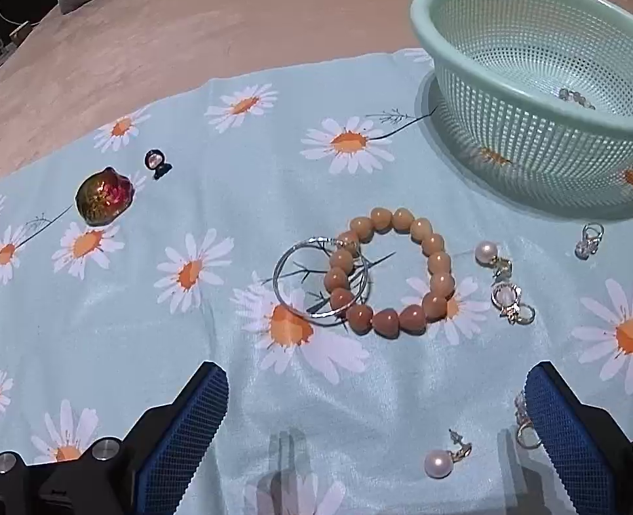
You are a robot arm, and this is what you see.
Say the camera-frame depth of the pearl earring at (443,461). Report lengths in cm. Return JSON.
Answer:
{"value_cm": 14.7}
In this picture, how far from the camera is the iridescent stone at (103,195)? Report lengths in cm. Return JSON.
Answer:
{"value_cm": 26.6}
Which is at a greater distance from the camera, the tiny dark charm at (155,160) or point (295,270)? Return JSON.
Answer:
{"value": "tiny dark charm at (155,160)"}
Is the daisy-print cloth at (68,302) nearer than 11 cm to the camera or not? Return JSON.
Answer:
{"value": false}
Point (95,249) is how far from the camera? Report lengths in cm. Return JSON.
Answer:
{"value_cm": 25.5}
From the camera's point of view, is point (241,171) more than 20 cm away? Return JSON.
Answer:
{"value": true}
